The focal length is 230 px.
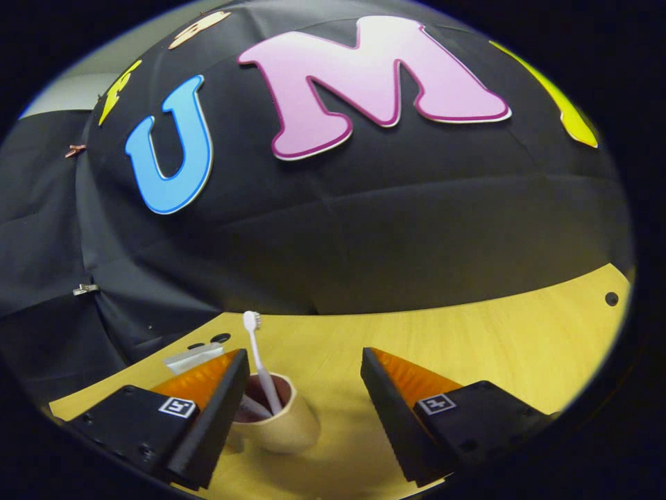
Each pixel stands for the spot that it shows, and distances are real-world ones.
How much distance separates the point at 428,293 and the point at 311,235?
0.757ft

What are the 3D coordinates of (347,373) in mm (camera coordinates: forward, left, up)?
(254, -27, -184)

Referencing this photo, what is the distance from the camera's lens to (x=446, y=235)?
301 mm

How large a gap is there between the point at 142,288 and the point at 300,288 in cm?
55.2

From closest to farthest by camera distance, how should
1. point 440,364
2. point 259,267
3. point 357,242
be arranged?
point 440,364 < point 357,242 < point 259,267

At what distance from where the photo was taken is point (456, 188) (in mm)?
265

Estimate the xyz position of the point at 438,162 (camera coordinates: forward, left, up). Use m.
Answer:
(0.256, -0.146, 0.132)

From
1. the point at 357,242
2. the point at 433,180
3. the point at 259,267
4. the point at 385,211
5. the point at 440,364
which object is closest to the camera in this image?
the point at 440,364

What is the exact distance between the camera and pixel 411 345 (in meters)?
0.28

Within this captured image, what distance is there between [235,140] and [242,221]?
0.17 m

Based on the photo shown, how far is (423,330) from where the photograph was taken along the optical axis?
310 mm

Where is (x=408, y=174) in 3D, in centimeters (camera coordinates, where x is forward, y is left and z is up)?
(27.7, -10.7, 11.5)

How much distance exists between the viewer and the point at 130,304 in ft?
1.67

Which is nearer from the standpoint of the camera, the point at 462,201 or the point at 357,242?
the point at 462,201

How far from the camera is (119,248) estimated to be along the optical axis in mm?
499

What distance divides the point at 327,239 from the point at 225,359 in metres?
0.27

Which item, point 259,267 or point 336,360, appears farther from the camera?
point 259,267

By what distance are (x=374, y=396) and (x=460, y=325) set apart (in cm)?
25.8

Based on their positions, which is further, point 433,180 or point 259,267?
point 259,267

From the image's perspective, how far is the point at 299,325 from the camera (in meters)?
0.43

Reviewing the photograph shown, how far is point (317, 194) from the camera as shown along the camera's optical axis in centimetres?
32.3

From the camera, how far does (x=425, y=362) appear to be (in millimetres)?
237

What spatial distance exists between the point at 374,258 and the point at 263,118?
12.11 inches
